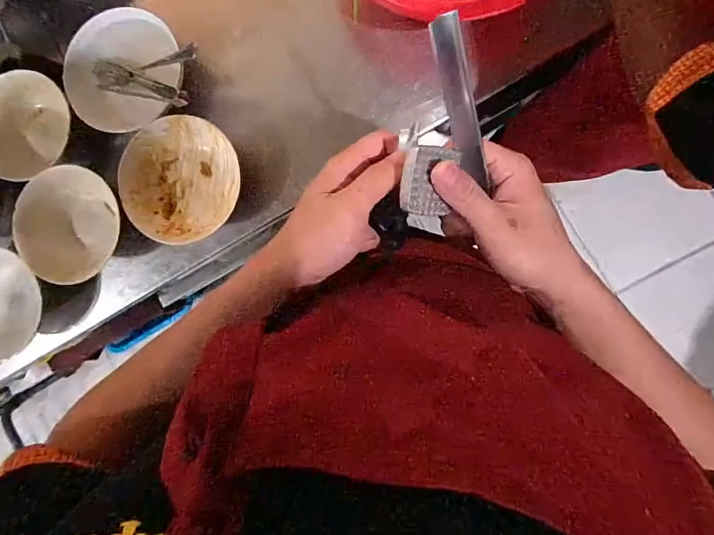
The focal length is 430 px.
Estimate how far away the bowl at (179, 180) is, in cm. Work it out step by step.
Edge pixels: (176, 114), (176, 246)
Physical size ≈ 18.6 cm
Size in the image = 246 - 114 = 132 px
Depth = focal length · physical size / size in the image = 430 · 18.6 / 132 = 60.6 cm
